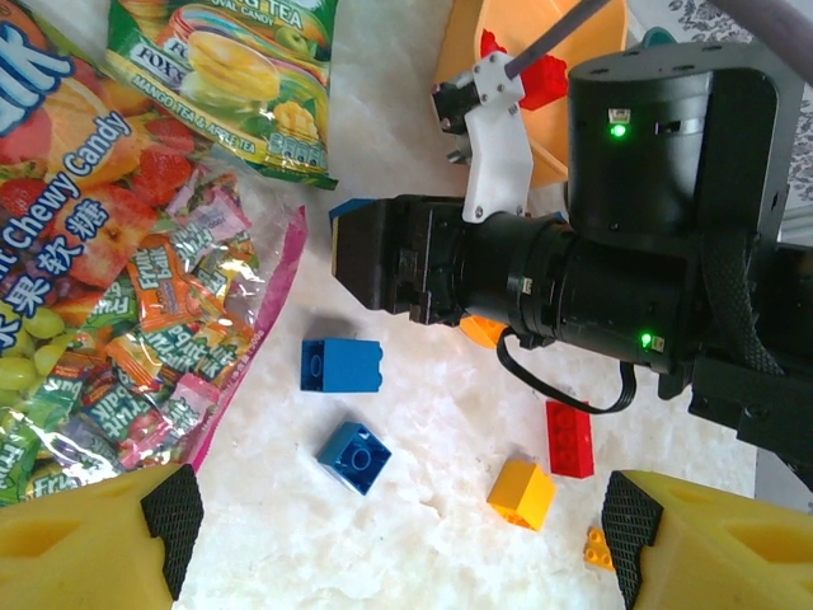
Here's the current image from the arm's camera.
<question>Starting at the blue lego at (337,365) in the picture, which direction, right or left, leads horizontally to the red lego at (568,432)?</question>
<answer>Right.</answer>
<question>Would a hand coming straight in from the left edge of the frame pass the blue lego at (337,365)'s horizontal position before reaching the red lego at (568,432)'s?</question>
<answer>Yes.</answer>
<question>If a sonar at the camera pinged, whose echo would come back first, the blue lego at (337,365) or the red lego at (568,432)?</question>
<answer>The blue lego.</answer>
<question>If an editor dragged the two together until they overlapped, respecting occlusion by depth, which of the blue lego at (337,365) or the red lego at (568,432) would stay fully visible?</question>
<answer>The blue lego.</answer>
